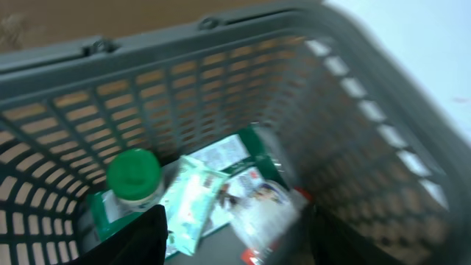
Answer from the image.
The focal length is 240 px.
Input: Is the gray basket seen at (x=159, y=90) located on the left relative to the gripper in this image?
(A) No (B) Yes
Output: (B)
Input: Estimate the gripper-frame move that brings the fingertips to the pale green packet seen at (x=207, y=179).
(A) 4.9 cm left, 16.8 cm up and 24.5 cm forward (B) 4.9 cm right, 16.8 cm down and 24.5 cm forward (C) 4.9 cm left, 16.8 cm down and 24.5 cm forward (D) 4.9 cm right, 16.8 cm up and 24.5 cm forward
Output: (C)
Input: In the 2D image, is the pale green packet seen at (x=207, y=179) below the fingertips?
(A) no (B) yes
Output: (A)
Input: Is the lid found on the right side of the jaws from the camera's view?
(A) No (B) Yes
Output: (A)
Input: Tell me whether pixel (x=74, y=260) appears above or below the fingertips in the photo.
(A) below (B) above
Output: (A)
